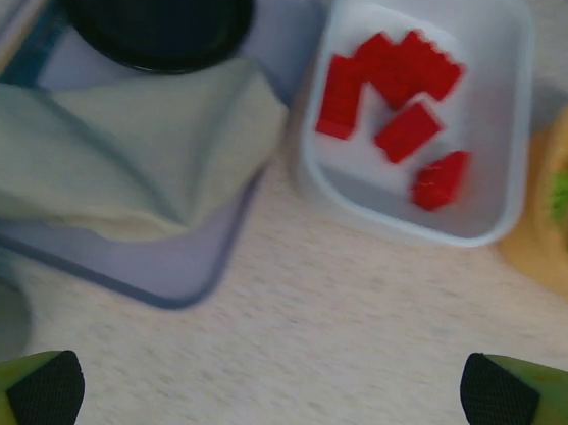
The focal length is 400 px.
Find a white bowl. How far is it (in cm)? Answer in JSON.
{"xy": [480, 22], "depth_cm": 34.4}
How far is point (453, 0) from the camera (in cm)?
34.2
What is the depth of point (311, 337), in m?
0.291
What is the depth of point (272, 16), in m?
0.351
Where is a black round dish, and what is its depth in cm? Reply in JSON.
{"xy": [169, 30], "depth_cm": 31.6}
